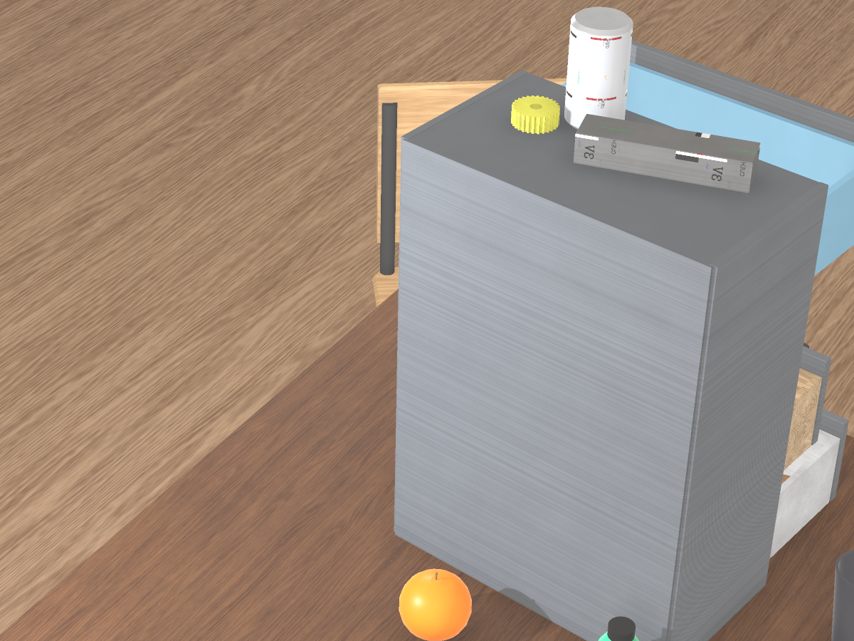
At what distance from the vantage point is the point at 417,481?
7.614 ft

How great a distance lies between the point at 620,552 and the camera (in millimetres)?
2143

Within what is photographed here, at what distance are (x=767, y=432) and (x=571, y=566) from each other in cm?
26.8

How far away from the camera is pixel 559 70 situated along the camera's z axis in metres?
5.49

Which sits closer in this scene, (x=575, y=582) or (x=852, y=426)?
(x=575, y=582)

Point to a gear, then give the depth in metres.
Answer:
(535,115), 2.101 metres

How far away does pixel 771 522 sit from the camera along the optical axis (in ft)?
7.43

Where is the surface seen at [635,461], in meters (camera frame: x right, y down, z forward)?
(0.221, 0.149, 2.067)

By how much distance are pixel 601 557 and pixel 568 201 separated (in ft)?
1.40

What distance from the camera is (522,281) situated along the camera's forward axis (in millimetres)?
2063

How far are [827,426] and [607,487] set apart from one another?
417 mm

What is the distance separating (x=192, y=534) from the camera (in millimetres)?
2384

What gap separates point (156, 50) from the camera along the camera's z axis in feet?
18.16

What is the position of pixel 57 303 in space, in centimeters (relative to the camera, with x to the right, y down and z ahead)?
(-84.1, -3.8, 443.7)

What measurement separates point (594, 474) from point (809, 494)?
393 mm

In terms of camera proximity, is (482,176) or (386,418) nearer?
(482,176)

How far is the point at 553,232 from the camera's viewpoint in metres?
2.00

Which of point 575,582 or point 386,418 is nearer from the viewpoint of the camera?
point 575,582
